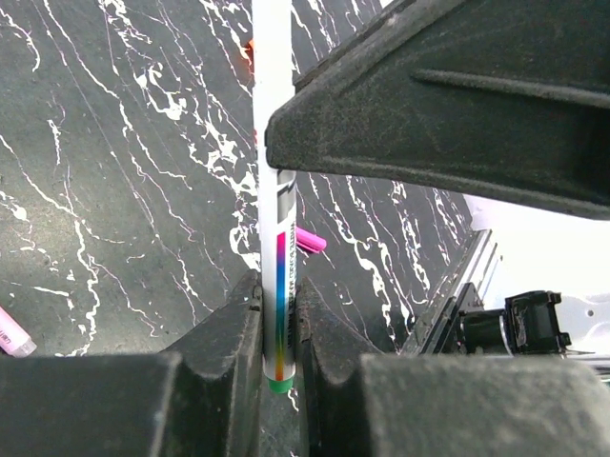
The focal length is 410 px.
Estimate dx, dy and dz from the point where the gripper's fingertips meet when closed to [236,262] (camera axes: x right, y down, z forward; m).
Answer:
(-0.043, 0.007, 0.165)

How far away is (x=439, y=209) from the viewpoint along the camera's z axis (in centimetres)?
65.5

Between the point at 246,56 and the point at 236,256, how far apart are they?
198mm

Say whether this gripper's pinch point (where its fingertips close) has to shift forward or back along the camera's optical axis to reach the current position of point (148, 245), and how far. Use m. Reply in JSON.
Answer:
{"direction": "forward", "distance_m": 0.113}

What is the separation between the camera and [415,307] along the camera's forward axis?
0.51m

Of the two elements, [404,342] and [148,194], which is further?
[404,342]

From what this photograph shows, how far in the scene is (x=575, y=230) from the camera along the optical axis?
0.73 metres

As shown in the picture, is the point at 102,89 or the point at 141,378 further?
the point at 102,89

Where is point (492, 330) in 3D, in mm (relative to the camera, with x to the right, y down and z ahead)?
(243, 133, 544)

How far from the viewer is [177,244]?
0.28m

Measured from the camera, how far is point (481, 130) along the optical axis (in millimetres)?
92

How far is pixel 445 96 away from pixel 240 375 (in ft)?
0.23

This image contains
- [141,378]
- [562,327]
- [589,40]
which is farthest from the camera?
[562,327]

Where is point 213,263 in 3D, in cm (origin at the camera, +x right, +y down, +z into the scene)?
(-6.7, 2.5, 29.8)

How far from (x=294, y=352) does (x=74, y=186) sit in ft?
0.60

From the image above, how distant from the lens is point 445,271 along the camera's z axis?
2.008 feet

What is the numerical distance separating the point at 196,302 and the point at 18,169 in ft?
0.43

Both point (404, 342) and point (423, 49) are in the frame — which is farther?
point (404, 342)

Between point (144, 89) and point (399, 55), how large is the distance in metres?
0.25

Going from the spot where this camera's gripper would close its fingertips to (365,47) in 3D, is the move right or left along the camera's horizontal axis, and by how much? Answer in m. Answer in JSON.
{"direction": "right", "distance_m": 0.022}

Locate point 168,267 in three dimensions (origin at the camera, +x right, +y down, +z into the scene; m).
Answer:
(-0.091, 0.025, 0.268)

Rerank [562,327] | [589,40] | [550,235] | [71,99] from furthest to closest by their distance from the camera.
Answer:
[550,235] → [562,327] → [71,99] → [589,40]

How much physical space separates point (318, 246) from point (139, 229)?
0.17 meters

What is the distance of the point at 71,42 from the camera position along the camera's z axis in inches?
10.07

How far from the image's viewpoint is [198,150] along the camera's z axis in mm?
314

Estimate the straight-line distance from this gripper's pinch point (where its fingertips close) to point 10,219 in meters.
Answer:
0.16

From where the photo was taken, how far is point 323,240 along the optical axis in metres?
0.39
